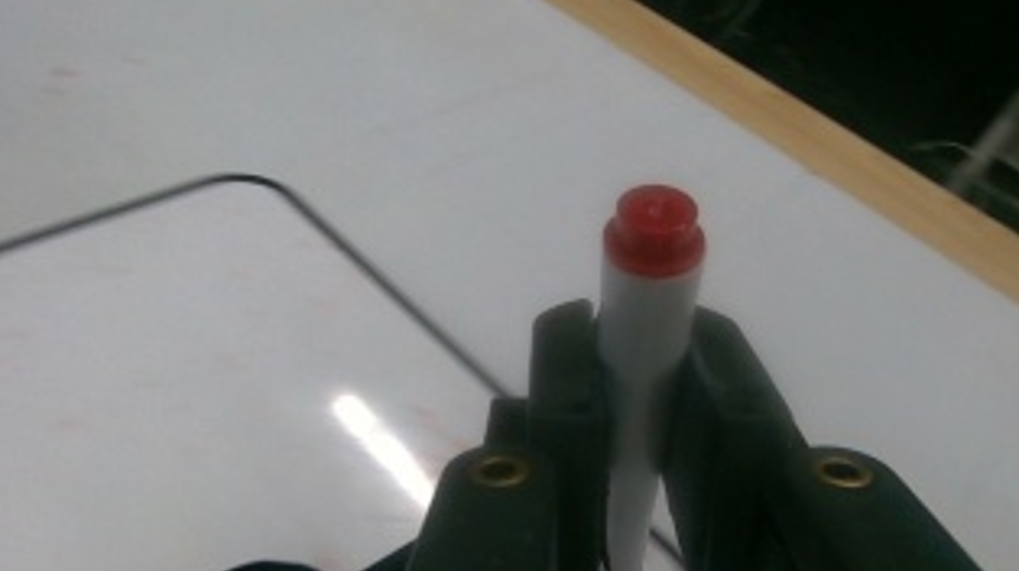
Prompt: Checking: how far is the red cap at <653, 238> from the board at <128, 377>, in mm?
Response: roughly 157 millimetres

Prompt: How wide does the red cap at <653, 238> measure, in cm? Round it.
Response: roughly 1 centimetre

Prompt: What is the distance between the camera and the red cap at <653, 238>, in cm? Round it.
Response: roughly 8 centimetres

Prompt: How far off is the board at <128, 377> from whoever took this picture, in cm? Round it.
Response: roughly 18 centimetres

